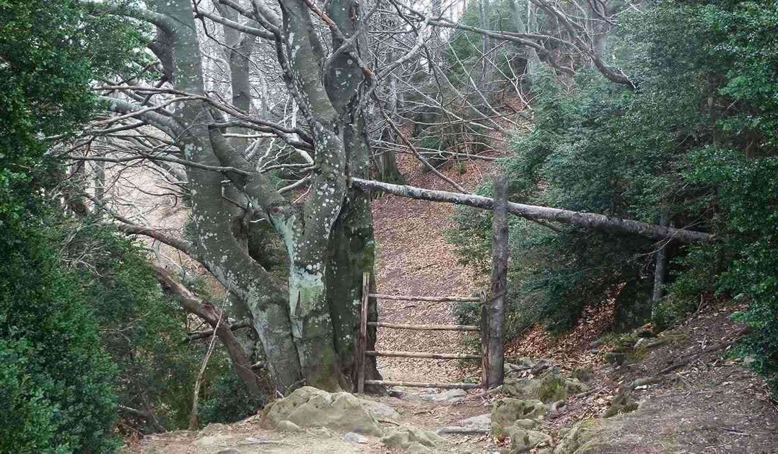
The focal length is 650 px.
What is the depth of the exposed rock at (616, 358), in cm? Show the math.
Edge pixels: (604, 358), (625, 358)
Physical span ≈ 24.7 cm
Span in pixels = 625 - 604 = 21 px
Depth = focal length × physical span / span in pixels = 650 × 24.7 / 21 = 764.5 cm
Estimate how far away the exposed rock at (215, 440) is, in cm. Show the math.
Edge pixels: (194, 441), (228, 442)
Physical span ≈ 29.2 cm
Span in pixels = √((228 - 194)² + (442 - 441)²) = 34 px
Depth = focal length × physical span / span in pixels = 650 × 29.2 / 34 = 558.2 cm
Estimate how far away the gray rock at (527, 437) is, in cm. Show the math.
Edge pixels: (508, 438), (551, 438)
Physical span ≈ 35.0 cm
Span in pixels = 551 - 508 = 43 px
Depth = focal length × physical span / span in pixels = 650 × 35.0 / 43 = 529.1 cm
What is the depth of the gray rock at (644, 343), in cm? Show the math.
Edge pixels: (635, 344), (654, 340)
Physical span ≈ 22.6 cm
Span in pixels = √((654 - 635)² + (344 - 340)²) = 19 px
Depth = focal length × physical span / span in pixels = 650 × 22.6 / 19 = 773.2 cm
